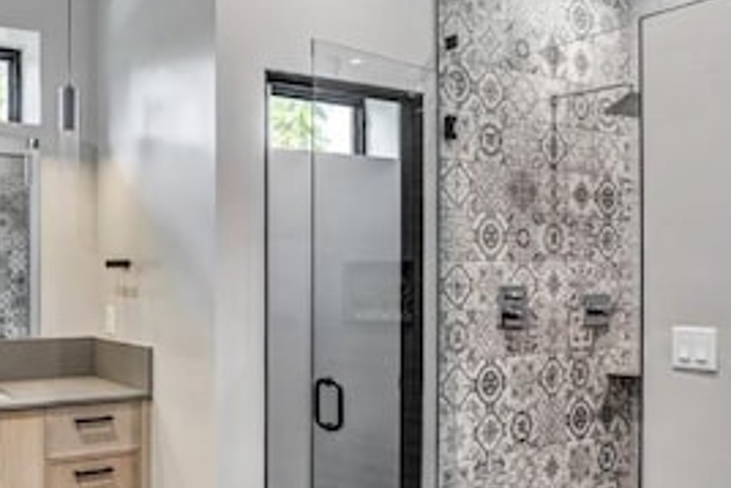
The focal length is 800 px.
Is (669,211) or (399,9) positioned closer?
(669,211)

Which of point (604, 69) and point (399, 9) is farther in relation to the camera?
point (604, 69)

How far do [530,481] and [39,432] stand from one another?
216 cm

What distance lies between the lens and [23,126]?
3423 millimetres

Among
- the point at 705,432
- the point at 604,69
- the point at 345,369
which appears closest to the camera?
the point at 705,432

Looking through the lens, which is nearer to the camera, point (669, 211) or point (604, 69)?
point (669, 211)

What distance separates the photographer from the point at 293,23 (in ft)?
10.1

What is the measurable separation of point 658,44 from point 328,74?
1.07 meters

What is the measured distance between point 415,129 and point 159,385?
1458mm

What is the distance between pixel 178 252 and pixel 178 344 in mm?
358

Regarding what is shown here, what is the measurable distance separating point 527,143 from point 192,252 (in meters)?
1.66

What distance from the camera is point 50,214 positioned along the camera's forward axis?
352 cm

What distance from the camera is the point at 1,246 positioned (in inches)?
132

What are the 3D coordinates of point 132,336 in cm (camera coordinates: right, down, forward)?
(-102, 40, 334)

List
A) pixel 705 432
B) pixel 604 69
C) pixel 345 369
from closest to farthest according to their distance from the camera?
pixel 705 432 < pixel 345 369 < pixel 604 69

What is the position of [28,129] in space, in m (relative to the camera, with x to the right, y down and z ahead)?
(-1.52, -0.52, 3.44)

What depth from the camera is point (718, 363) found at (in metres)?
2.61

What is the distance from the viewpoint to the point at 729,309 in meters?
2.60

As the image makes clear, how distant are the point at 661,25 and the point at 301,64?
118cm

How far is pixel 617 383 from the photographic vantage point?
412 centimetres

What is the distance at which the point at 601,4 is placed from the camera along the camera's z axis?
4.16m

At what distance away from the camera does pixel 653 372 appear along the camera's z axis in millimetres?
2773

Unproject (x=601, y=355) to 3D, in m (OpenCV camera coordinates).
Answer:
(1.07, 0.54, 4.05)
